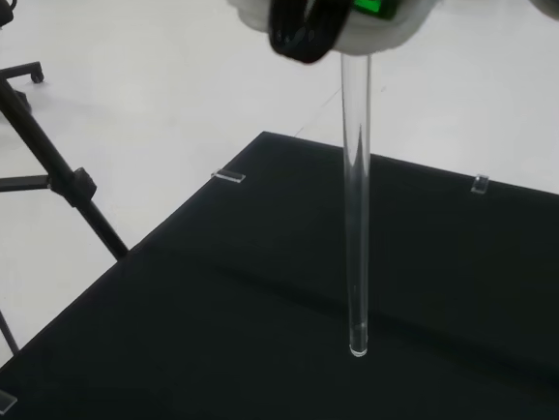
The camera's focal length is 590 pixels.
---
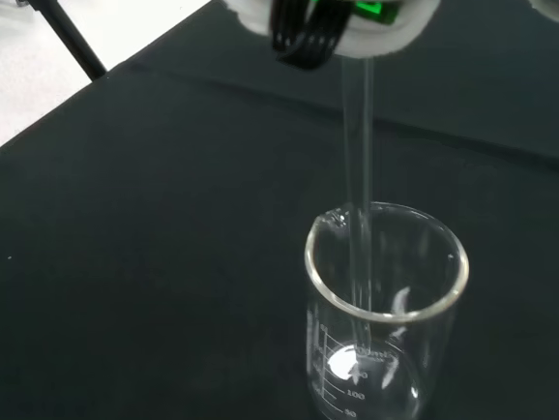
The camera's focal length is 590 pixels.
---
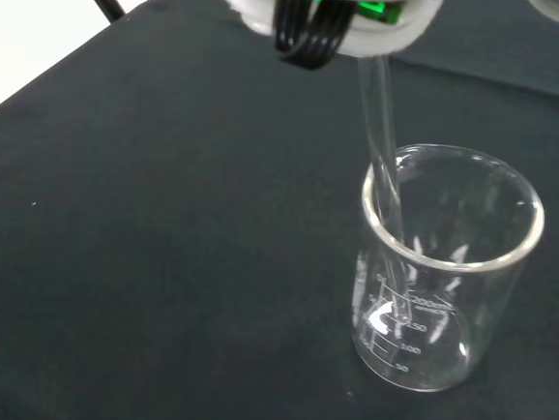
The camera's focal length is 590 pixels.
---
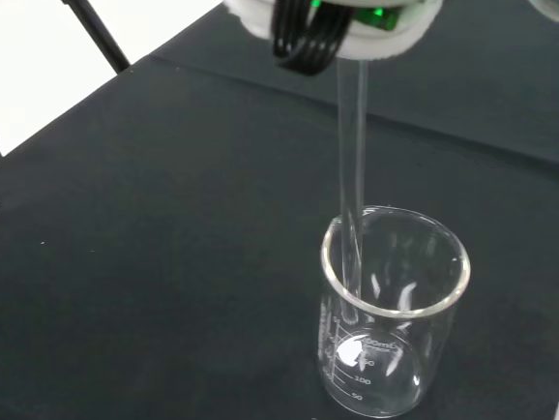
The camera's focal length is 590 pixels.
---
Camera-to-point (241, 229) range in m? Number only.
0.42
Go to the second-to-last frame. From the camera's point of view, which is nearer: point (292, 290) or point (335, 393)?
point (335, 393)
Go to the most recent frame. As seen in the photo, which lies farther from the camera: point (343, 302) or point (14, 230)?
point (14, 230)
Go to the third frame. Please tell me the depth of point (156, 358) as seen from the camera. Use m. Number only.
0.29
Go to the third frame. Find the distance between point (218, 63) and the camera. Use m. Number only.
0.48
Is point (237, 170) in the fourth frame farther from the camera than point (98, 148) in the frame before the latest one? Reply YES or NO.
YES
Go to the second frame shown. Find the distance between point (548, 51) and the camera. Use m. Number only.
0.58
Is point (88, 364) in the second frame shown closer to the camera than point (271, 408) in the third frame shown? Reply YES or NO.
NO
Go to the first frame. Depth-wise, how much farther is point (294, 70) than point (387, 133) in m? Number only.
0.58
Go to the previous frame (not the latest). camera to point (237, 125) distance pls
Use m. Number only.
0.42
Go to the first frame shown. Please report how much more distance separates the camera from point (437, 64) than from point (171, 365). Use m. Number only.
2.36
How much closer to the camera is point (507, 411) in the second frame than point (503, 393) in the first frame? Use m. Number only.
0.23
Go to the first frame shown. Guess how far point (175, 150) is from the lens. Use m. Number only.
2.30
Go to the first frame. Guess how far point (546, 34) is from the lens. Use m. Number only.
3.20
